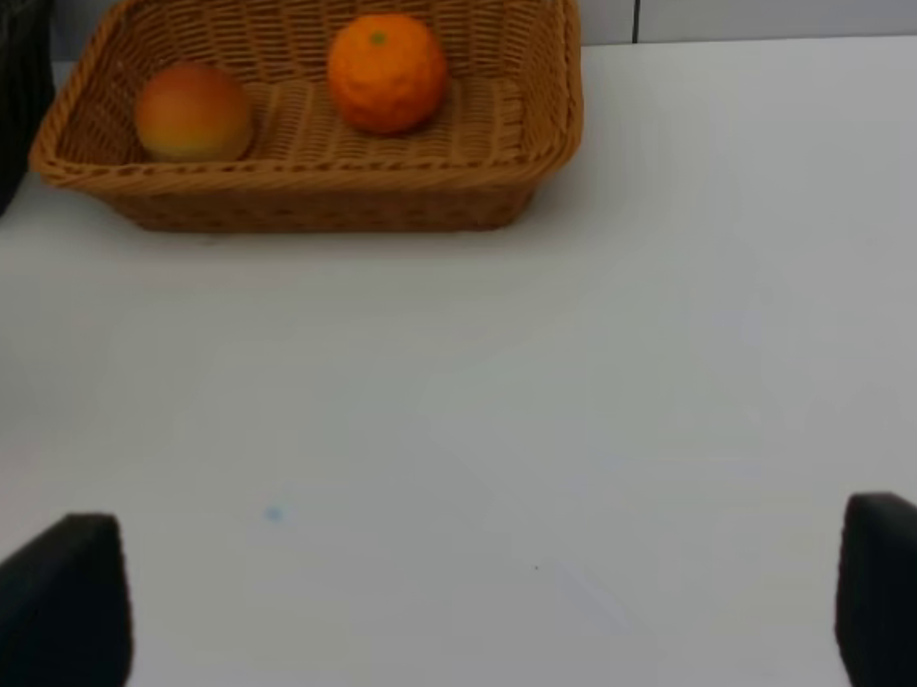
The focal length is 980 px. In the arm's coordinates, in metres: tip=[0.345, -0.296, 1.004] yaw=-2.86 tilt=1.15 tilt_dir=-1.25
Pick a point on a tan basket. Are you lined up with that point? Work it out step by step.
Tan basket: pixel (468, 171)
Where the gripper would land if lowered vertically: below the image
Error right in the image ≈ 0.000 m
Error up in the image ≈ 0.321 m
Image right, in the arm's axes = (cos(yaw), sin(yaw)) = (cos(-2.86), sin(-2.86)) = (-0.961, -0.278)
Image up, in the arm's axes = (-sin(yaw), cos(yaw)) = (0.278, -0.961)
Move = error right × image right + error up × image up = 0.000 × (-0.961, -0.278) + 0.321 × (0.278, -0.961) = (0.089, -0.308) m
Goal = tip + move = (0.345, -0.296) + (0.089, -0.308) = (0.434, -0.604) m
Length of the move = √(0.089² + (-0.308)²) = 0.321 m
Lined up (within 0.02 m)? 0.321 ≥ 0.02, so no
